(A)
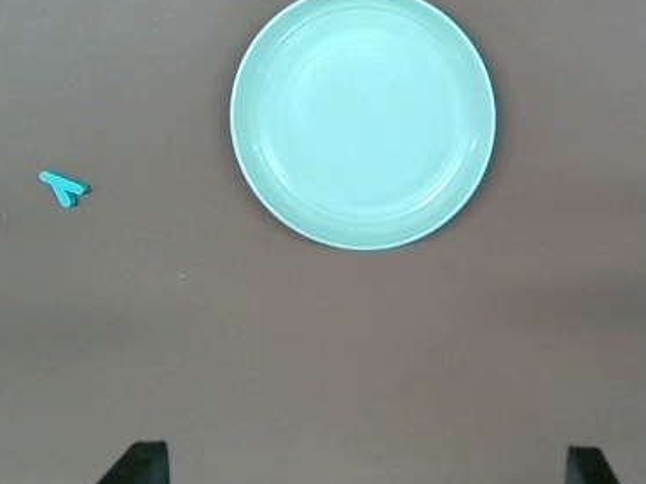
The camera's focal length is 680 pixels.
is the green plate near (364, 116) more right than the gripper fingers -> no
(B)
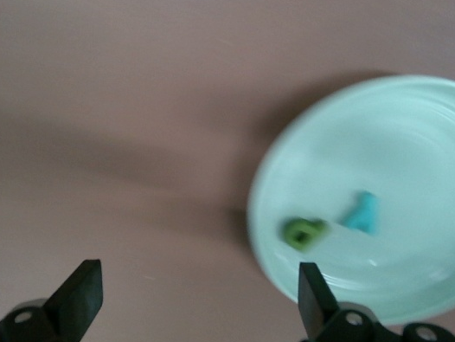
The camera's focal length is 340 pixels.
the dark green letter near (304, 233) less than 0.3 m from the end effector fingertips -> yes
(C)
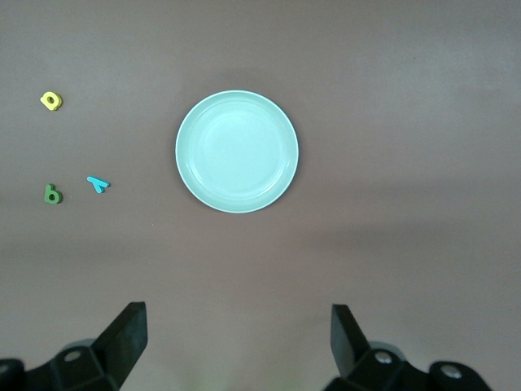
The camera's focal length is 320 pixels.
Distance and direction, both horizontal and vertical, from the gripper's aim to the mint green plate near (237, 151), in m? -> left 0.028 / up 0.092
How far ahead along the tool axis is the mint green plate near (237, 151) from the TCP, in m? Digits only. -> 0.380
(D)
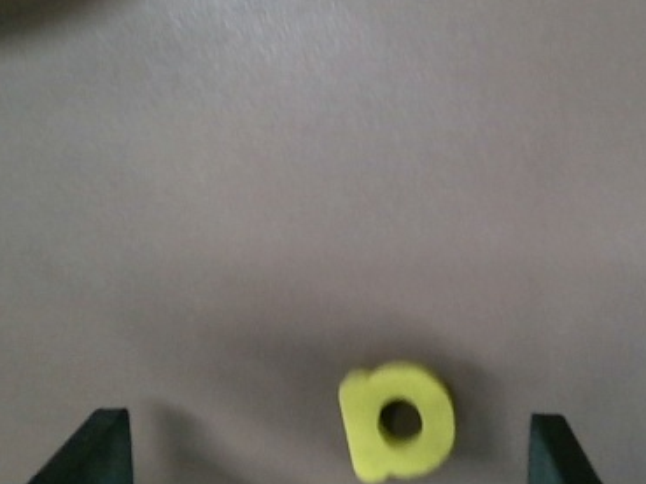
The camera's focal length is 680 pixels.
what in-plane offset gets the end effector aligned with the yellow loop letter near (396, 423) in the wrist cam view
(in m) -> right 0.014 / up 0.004
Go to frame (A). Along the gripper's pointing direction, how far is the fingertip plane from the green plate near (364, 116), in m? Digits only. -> 0.376
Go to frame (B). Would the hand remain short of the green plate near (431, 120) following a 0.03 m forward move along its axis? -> yes
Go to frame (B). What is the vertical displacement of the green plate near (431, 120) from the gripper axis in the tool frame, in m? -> up 0.070
